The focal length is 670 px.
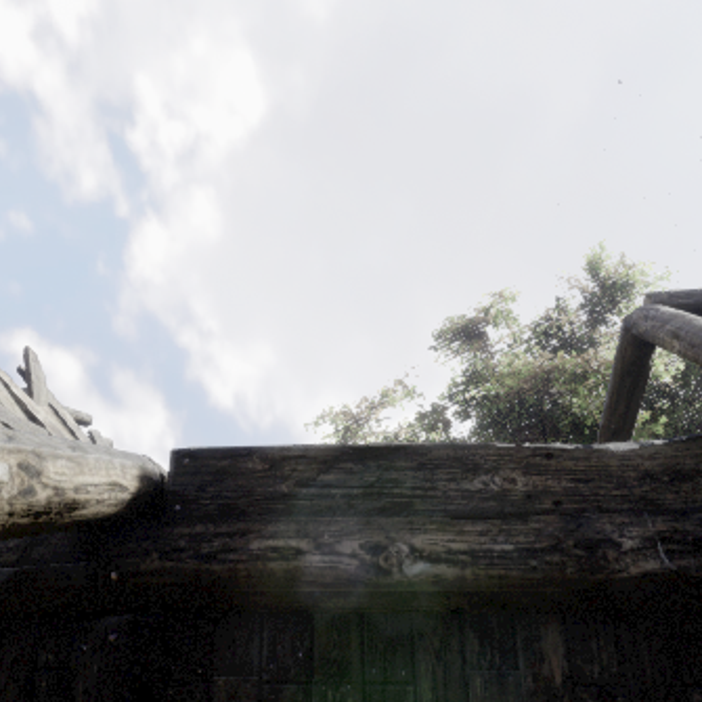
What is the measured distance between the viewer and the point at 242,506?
328cm

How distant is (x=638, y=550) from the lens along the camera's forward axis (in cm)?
301

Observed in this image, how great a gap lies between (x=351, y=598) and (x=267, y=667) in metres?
0.52

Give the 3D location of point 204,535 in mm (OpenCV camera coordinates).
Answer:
(-724, 907, 3149)

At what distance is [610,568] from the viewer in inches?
117

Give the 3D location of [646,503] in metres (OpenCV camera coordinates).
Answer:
(1.40, 0.74, 3.20)

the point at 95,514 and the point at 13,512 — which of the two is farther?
the point at 95,514

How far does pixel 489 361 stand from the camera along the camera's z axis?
705 inches

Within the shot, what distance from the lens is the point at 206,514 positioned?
10.7ft

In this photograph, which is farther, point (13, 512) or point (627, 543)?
point (627, 543)

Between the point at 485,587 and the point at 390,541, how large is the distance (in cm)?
48

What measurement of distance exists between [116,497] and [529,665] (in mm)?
2043

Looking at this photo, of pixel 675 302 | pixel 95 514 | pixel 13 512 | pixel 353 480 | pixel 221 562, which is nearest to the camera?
pixel 13 512

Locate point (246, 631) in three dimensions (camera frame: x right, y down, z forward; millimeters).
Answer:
(-506, 1350, 3017)

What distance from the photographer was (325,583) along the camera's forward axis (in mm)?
3013

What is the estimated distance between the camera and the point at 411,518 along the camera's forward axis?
3.23m

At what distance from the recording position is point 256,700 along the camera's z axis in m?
2.83

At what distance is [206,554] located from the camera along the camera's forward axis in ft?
10.1

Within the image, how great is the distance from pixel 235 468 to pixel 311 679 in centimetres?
111

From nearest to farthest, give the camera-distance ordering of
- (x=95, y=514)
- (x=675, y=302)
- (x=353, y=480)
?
(x=95, y=514) → (x=353, y=480) → (x=675, y=302)

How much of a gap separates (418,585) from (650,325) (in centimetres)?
618

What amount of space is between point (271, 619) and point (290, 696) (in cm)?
37

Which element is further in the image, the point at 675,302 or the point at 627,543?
the point at 675,302
